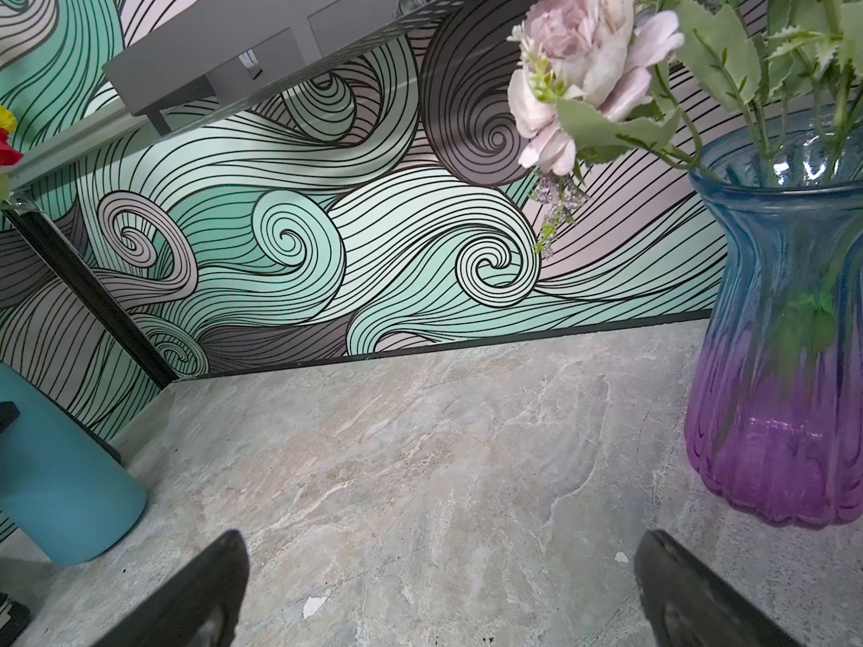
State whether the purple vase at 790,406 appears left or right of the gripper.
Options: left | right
right

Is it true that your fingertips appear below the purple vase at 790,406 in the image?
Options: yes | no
yes

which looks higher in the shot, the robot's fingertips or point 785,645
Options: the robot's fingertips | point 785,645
the robot's fingertips

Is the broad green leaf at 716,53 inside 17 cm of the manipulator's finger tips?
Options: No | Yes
No

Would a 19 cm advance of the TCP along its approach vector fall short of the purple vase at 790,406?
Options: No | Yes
No

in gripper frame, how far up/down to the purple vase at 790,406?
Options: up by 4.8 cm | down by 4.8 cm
down by 4.8 cm

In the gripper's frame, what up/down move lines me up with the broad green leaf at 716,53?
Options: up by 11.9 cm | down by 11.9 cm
up by 11.9 cm

